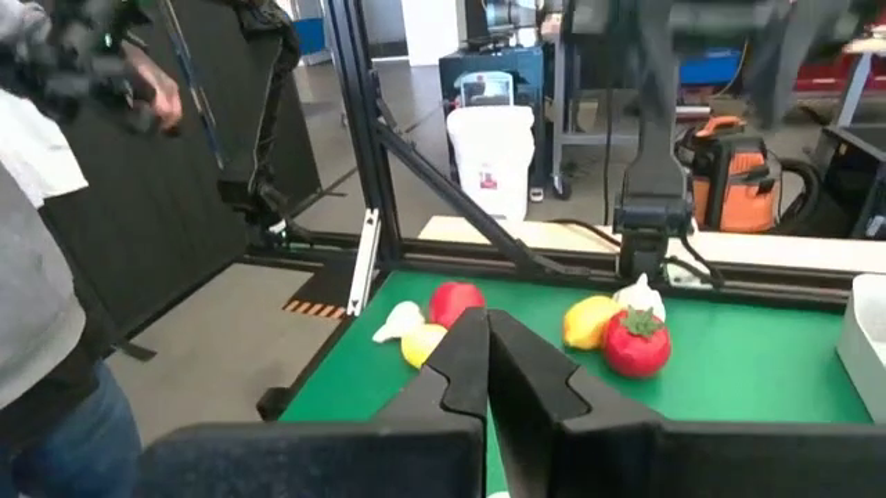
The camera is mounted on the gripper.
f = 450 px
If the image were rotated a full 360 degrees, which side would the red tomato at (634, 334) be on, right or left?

Right

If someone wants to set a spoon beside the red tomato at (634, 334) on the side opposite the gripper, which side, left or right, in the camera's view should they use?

Right

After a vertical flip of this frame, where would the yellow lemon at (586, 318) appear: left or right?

Right

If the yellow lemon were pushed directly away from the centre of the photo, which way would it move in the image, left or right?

Right

